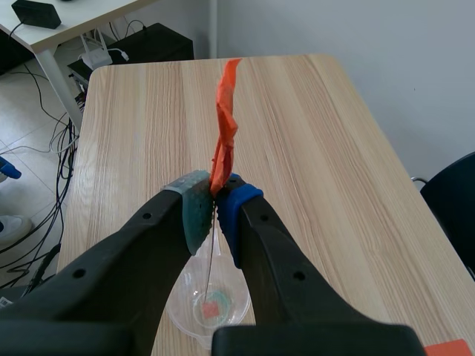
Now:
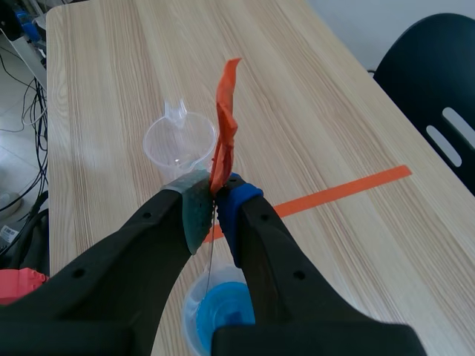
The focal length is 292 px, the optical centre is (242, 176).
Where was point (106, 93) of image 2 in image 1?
[134, 180]
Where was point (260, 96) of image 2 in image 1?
[301, 213]
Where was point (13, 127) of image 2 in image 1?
[40, 146]
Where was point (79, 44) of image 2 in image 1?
[116, 114]
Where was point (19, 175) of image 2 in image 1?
[36, 198]
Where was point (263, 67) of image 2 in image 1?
[307, 174]
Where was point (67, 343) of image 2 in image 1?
on the gripper
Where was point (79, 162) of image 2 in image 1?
hidden
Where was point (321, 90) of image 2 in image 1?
[369, 216]
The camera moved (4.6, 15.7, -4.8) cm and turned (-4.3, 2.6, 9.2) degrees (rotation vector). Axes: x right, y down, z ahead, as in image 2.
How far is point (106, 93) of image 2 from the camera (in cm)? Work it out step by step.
In image 1: (134, 180)
Lens distortion: small
Without the rotation = (134, 180) rotated by (4.3, -2.6, -9.2) degrees = (119, 177)
Shift in y = 177 - 93 = 84 px
Pixels from centre = 177 - 176 = 1 px
Depth = (focal length * move down - pixels from centre * move ahead) / shift = (292 * 15.7 - 1 * (-4.8)) / 84 = (4584.4 - (-4.8)) / 84 = 4589.2 / 84 = 54.6 cm
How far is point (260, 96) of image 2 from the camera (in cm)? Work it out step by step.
In image 1: (301, 213)
Lens distortion: small
Without the rotation = (301, 213) rotated by (4.3, -2.6, -9.2) degrees = (290, 182)
Shift in y = 182 - 96 = 86 px
Pixels from centre = 182 - 176 = 6 px
Depth = (focal length * move down - pixels from centre * move ahead) / shift = (292 * 15.7 - 6 * (-4.8)) / 86 = (4584.4 - (-28.8)) / 86 = 4613.2 / 86 = 53.6 cm
